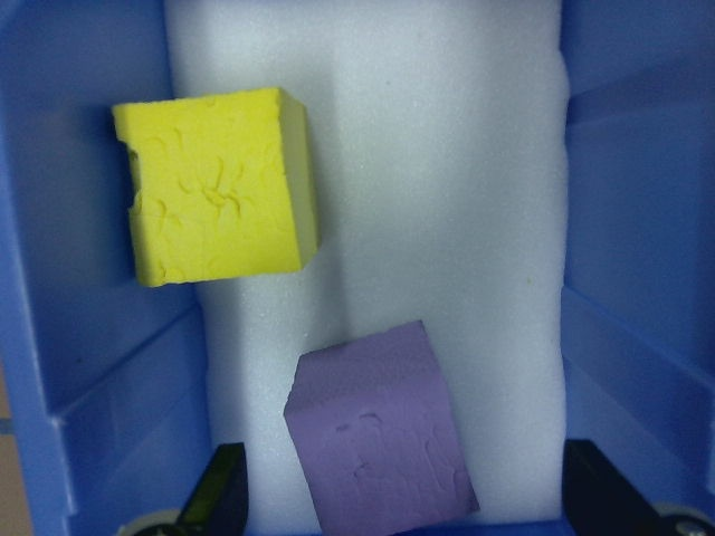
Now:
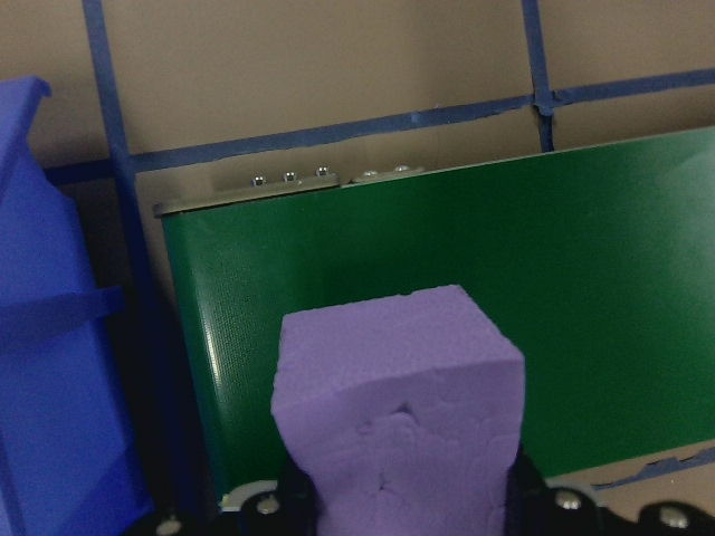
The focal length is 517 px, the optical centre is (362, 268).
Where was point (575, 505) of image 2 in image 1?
on the gripper
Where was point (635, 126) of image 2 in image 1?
out of view
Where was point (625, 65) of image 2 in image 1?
out of view
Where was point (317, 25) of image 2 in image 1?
out of view
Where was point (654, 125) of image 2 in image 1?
out of view
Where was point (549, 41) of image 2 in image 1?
out of view
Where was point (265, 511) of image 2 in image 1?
on the gripper
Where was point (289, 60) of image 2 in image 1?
out of view
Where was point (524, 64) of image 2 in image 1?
out of view
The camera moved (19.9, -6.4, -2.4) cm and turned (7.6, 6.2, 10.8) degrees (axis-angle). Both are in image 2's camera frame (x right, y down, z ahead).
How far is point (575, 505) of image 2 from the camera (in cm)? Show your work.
Match in image 1: it moves with the camera, so can't triangulate
Depth by eye ≈ 11.1 cm
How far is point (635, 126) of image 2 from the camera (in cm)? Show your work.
Match in image 1: out of view, so can't triangulate
Depth by eye ≈ 29.6 cm
